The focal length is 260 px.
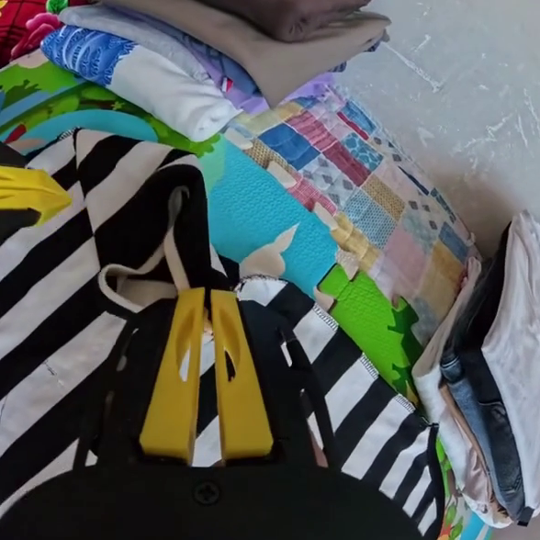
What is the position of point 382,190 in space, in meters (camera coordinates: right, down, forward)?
(0.218, -0.150, 0.472)

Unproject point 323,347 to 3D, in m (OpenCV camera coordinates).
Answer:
(0.062, 0.084, 0.284)

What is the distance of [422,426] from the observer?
0.299 m

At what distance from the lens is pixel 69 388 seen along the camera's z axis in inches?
6.80

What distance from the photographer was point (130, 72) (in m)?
0.272

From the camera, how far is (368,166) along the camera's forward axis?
484 mm

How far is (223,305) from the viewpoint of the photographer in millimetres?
105

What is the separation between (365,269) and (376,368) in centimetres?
14.0

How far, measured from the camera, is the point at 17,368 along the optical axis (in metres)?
0.156

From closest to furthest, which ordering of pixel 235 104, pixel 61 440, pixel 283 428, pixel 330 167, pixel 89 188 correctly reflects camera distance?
pixel 283 428
pixel 61 440
pixel 89 188
pixel 235 104
pixel 330 167

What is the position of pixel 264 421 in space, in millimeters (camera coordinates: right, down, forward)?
(0, 40, 63)

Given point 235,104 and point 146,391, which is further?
point 235,104

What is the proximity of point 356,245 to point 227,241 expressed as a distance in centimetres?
20.0

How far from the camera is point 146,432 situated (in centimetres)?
5.3

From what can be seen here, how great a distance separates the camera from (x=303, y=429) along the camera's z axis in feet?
0.204

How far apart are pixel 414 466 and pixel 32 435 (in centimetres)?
48.1

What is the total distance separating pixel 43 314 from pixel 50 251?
0.071 meters

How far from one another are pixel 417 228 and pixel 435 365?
0.259m

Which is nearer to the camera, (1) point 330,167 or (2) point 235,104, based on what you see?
(2) point 235,104

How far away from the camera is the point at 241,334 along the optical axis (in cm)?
9.0

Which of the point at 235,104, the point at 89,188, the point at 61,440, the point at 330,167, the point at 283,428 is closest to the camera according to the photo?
the point at 283,428

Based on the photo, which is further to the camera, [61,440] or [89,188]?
[89,188]

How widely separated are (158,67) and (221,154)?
156 mm
